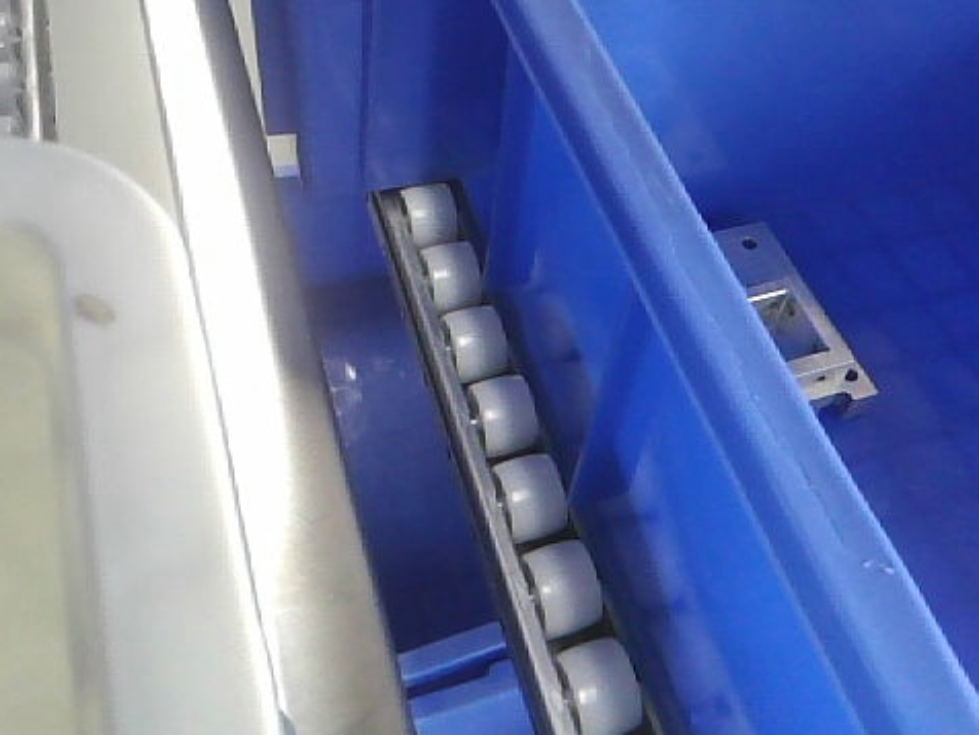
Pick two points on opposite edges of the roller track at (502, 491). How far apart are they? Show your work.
True size: about 3.5 cm
Opposite edges: (471, 503), (556, 471)
Size in pixels = sqrt((556 - 471)^2 + (503 - 471)^2) = 91 px
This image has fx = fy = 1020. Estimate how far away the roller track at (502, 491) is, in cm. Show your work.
Distance from the camera = focal length * true size / size in pixels = 1020 * 3.5 / 91 = 39.2 cm
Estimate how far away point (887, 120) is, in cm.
44.1
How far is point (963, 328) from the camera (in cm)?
45.9
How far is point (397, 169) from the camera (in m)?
0.470
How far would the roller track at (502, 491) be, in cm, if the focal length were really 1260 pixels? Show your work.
Distance from the camera = focal length * true size / size in pixels = 1260 * 3.5 / 91 = 48.5 cm
